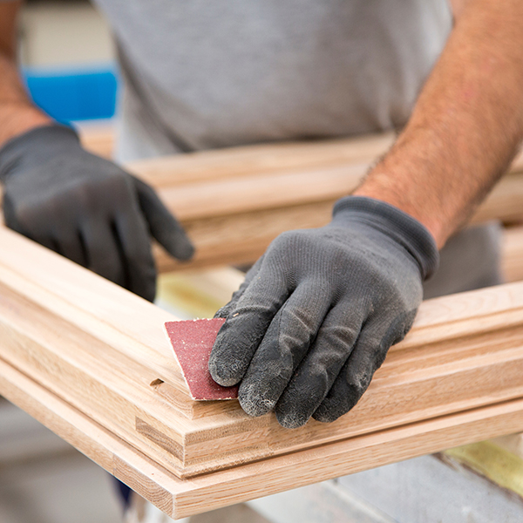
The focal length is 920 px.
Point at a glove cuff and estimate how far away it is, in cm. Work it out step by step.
Position in the image: (392, 227)
Endpoints: (342, 198), (438, 257)
Apparent span = sqrt((438 - 342)**2 + (257 - 198)**2) = 113 px
Physical span ~ 9.3 cm
Distance from the camera = focal length * physical span / apparent span = 920 * 9.3 / 113 = 75.7 cm
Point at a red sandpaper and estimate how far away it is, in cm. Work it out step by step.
Position in the image: (198, 356)
Endpoints: (186, 321), (213, 398)
Apparent span = sqrt((213 - 186)**2 + (398 - 321)**2) = 82 px
Physical span ~ 5.6 cm
Distance from the camera = focal length * physical span / apparent span = 920 * 5.6 / 82 = 62.8 cm
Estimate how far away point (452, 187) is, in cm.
80.5
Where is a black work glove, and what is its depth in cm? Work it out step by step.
Position in the image: (322, 311)
Endpoints: (241, 404), (410, 217)
Apparent span = sqrt((410 - 241)**2 + (404 - 217)**2) = 252 px
Physical span ~ 18.0 cm
Distance from the camera = focal length * physical span / apparent span = 920 * 18.0 / 252 = 65.7 cm
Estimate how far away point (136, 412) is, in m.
0.647
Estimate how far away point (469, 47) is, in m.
0.858
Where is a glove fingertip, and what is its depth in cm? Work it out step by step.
Position in the image: (255, 400)
Endpoints: (239, 390), (272, 409)
Apparent span = sqrt((272 - 239)**2 + (409 - 390)**2) = 38 px
Physical span ~ 2.5 cm
Distance from the camera = focal length * physical span / apparent span = 920 * 2.5 / 38 = 60.5 cm
